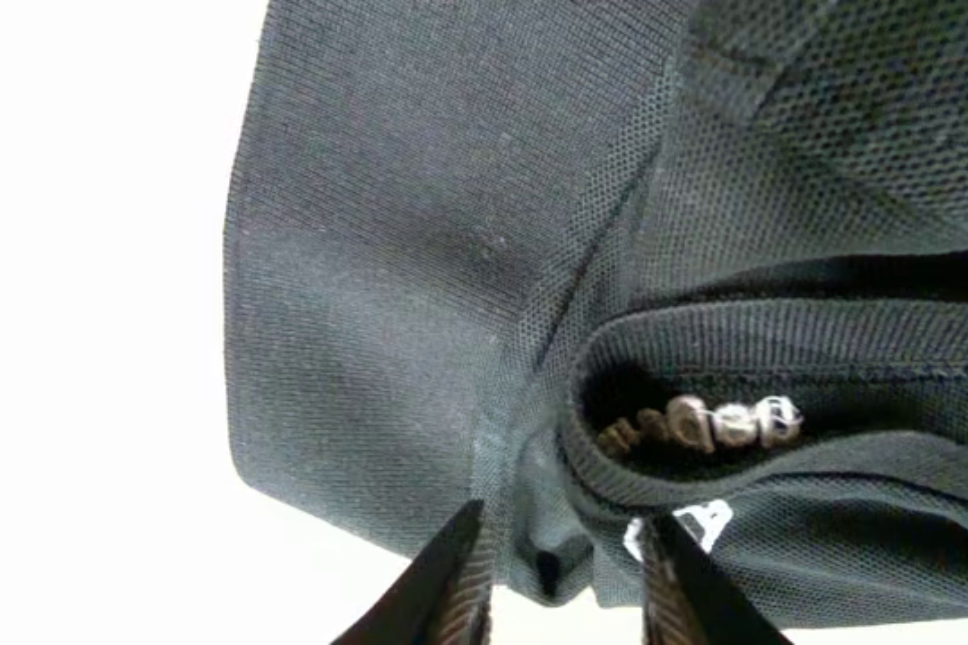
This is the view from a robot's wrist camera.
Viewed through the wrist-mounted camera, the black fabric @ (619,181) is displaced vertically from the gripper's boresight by 2 inches up.
